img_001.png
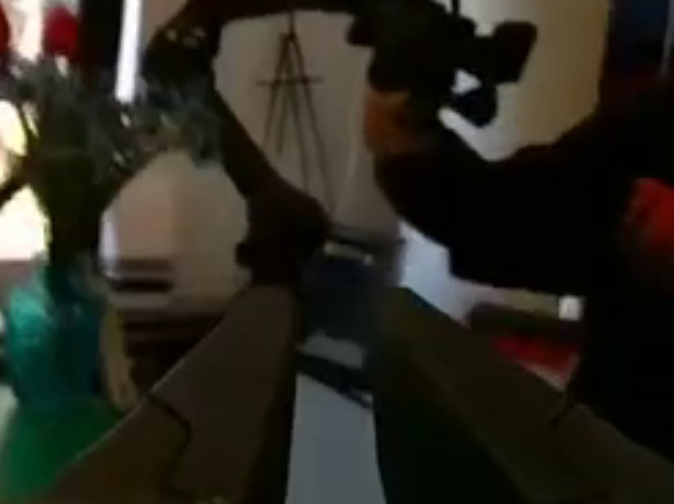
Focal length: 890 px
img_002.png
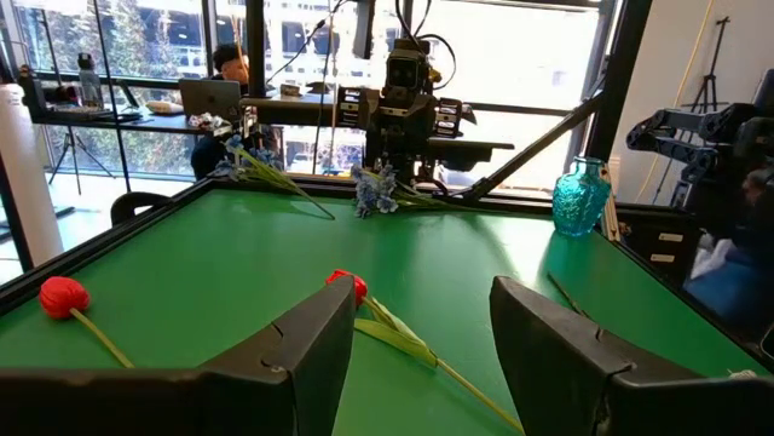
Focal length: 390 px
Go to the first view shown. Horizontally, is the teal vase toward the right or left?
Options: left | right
left
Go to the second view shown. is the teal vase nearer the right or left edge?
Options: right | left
right
